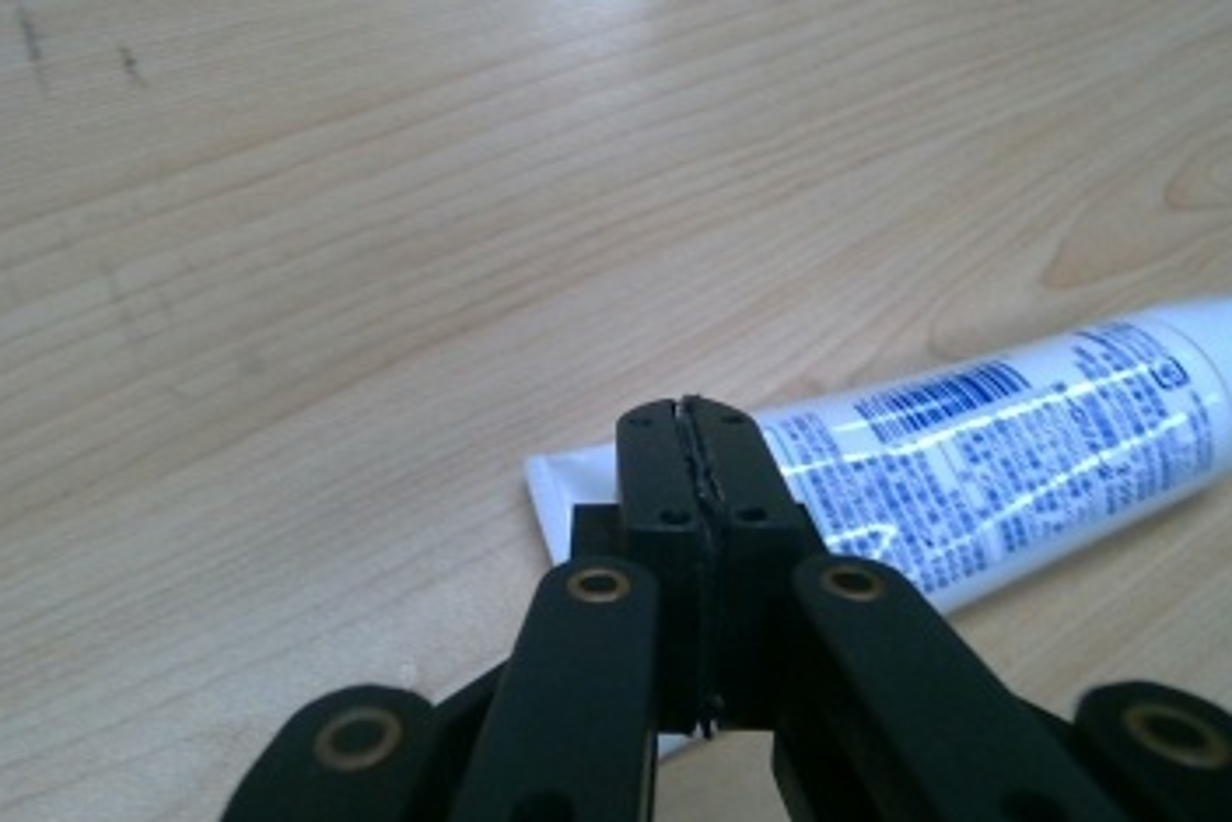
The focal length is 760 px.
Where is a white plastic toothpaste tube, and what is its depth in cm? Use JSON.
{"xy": [960, 470], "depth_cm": 14.2}
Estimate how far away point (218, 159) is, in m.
0.19
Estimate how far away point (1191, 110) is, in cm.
23.7
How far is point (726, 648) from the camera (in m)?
0.08
